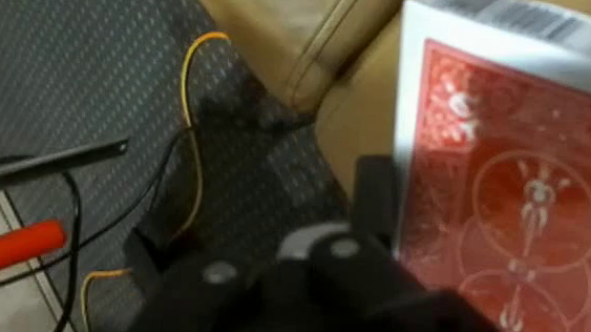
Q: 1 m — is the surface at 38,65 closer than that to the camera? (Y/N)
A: N
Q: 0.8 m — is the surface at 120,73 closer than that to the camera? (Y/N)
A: N
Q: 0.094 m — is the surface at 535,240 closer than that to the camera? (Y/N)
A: N
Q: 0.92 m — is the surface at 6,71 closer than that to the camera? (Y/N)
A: N
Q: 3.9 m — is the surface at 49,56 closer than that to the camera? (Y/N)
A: Y
